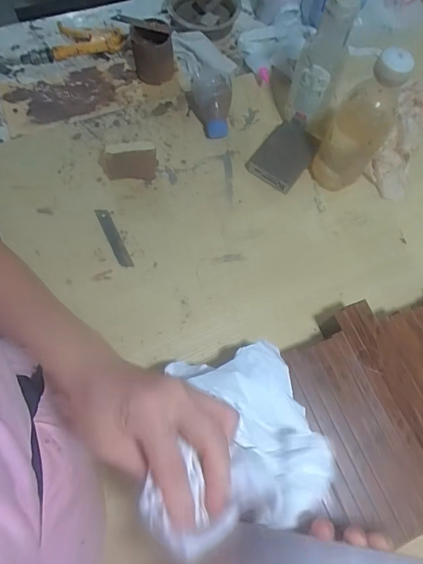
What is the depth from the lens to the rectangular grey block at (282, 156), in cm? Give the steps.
Edges: (304, 123), (259, 179)
Actual size across the view ≈ 10.9 cm
Apparent size = √((304 - 259)² + (179 - 123)²) = 72 px
Focal length ≈ 420 px
Distance = focal length · actual size / apparent size = 420 · 10.9 / 72 = 63.6 cm
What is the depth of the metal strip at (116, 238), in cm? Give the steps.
Edges: (100, 209), (127, 267)
Actual size across the view ≈ 8.9 cm
Apparent size = √((127 - 100)² + (267 - 209)²) = 64 px
Distance = focal length · actual size / apparent size = 420 · 8.9 / 64 = 58.4 cm
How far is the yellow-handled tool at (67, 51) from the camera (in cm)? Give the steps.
Edges: (20, 56), (126, 40)
Actual size across the view ≈ 18.1 cm
Apparent size = √((126 - 20)² + (56 - 40)²) = 107 px
Distance = focal length · actual size / apparent size = 420 · 18.1 / 107 = 71.0 cm
